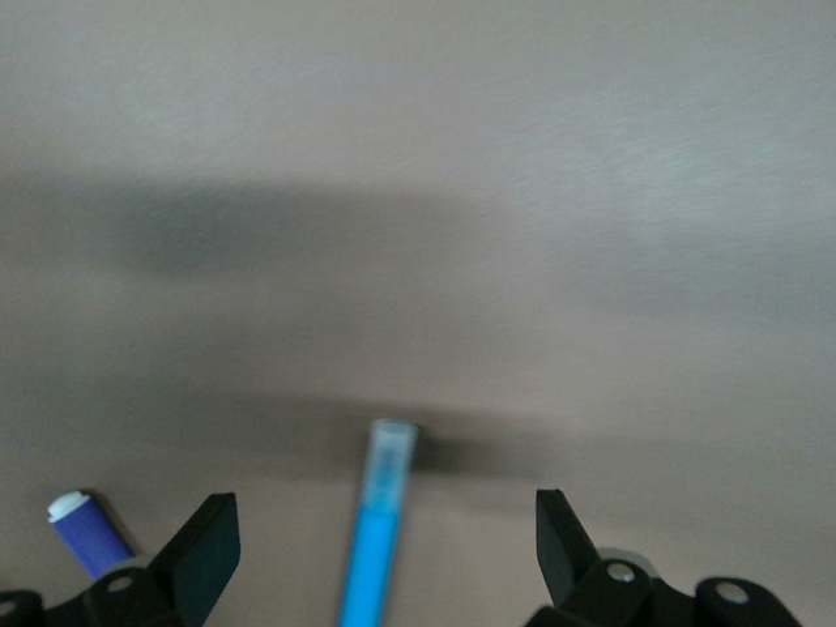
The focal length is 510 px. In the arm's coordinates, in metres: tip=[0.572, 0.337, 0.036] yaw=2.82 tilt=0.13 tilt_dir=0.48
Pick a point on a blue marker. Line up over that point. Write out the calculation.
Blue marker: pixel (393, 438)
Spot straight below the gripper: (400, 449)
Offset right in the picture ≈ -0.002 m
Offset up in the picture ≈ 0.006 m
Picture right, in the arm's axes = (cos(yaw), sin(yaw)) = (cos(2.82), sin(2.82)) = (-0.949, 0.316)
Picture up, in the arm's axes = (-sin(yaw), cos(yaw)) = (-0.316, -0.949)
Move = offset right × picture right + offset up × picture up = -0.002 × (-0.949, 0.316) + 0.006 × (-0.316, -0.949) = (0.000, -0.006) m
Goal = tip + move = (0.572, 0.337) + (0.000, -0.006) = (0.572, 0.331) m
Distance to move = √(0.000² + (-0.006)²) = 0.006 m
Lined up before the move (within 0.02 m)? 0.006 < 0.02, so yes
